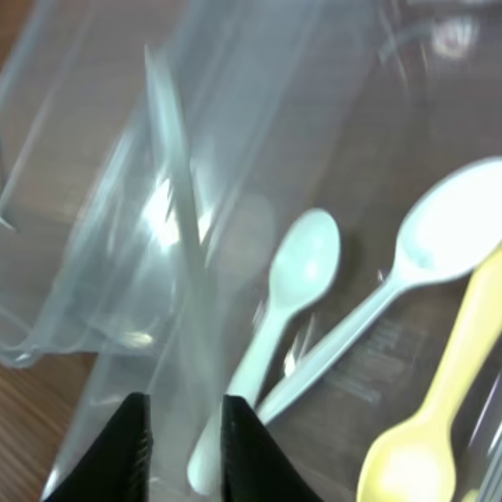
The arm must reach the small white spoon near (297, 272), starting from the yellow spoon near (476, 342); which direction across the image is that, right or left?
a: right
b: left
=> b
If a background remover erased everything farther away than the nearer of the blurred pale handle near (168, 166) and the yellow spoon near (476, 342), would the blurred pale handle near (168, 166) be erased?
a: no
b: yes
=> b
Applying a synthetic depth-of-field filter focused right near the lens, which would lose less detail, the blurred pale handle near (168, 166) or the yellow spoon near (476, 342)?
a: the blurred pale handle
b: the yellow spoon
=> b
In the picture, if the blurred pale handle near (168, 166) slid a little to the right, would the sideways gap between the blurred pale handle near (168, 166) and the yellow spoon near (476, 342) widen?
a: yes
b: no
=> b
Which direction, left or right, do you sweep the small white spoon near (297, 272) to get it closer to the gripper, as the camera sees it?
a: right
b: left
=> b
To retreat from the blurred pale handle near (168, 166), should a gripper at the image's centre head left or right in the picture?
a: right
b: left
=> a
